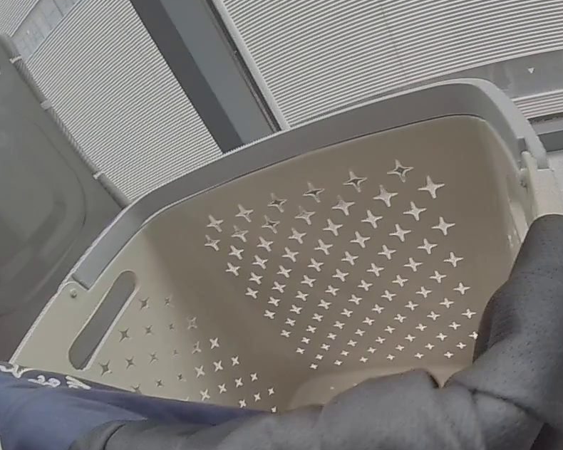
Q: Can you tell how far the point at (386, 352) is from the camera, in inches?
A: 17.8 inches
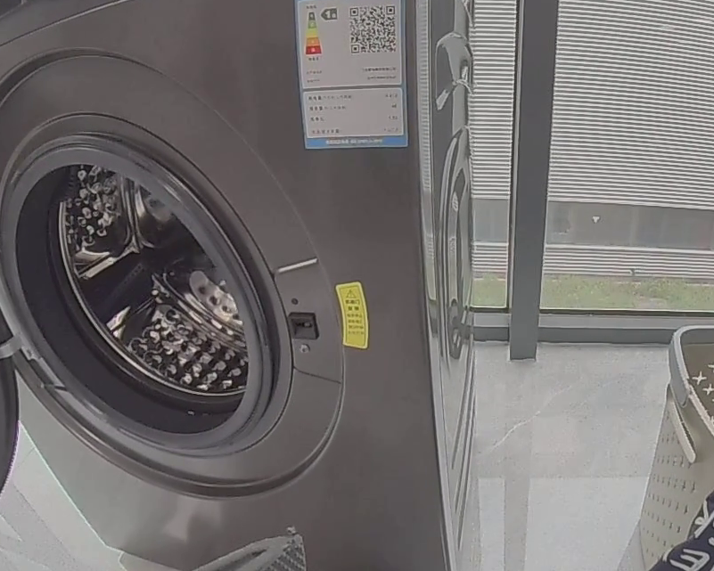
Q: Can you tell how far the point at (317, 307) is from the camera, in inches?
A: 14.4 inches
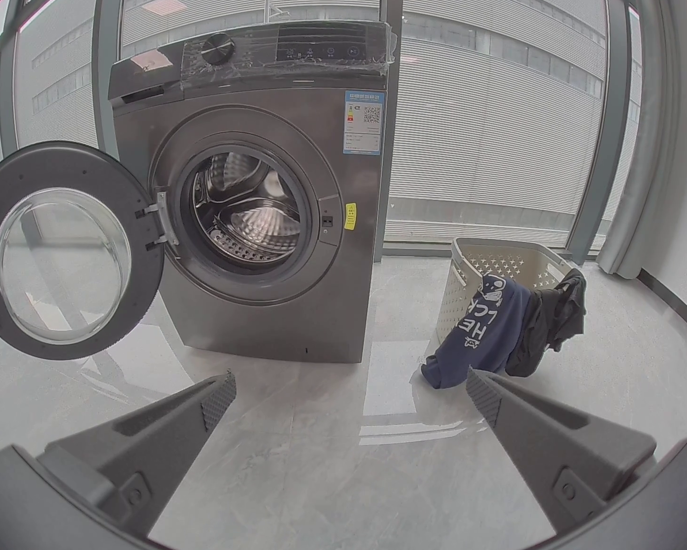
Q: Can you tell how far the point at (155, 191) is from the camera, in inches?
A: 17.9 inches
